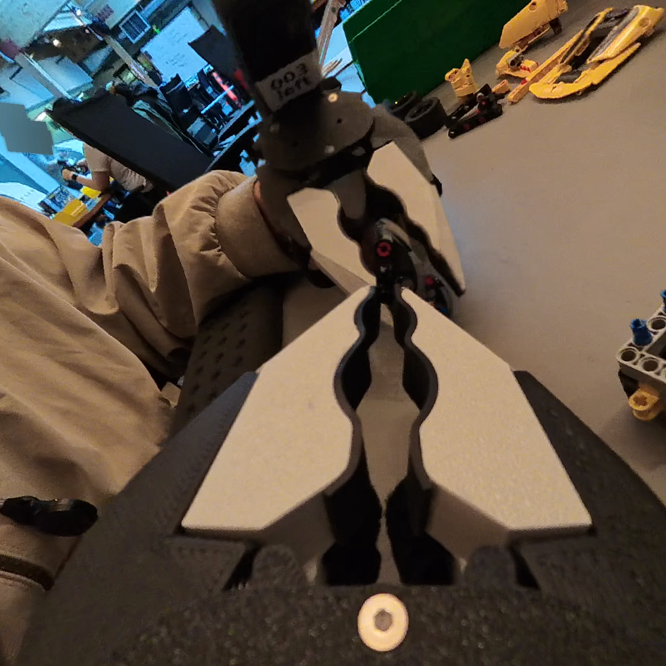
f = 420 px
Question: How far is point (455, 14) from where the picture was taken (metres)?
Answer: 0.474 m

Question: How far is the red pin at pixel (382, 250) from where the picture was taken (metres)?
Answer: 0.147 m

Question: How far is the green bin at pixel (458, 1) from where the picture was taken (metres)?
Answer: 0.466 m

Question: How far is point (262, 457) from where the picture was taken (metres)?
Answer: 0.078 m

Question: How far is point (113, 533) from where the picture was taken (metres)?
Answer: 0.068 m

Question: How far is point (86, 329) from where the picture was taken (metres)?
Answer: 0.372 m

